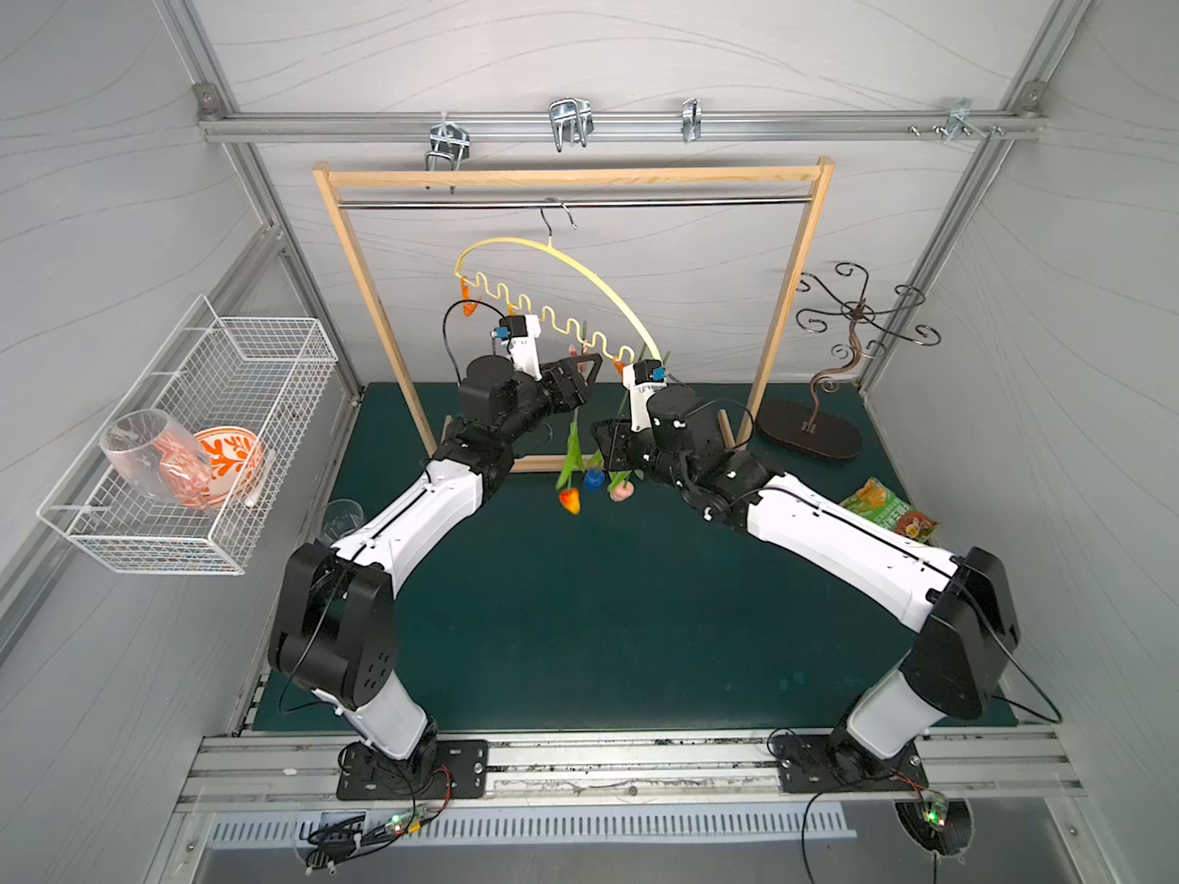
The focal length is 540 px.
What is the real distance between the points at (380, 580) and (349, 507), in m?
0.543
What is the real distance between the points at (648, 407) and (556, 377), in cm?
15.7
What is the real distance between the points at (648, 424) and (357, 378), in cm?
90.0
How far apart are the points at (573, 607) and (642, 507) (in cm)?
23.5
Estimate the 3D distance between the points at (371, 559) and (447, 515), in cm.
11.1
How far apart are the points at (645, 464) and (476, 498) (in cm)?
20.8
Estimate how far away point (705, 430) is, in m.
0.590
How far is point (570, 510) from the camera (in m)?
0.927
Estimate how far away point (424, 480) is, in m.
0.587
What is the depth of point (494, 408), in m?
0.620
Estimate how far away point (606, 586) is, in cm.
92.3
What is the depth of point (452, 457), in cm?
63.8
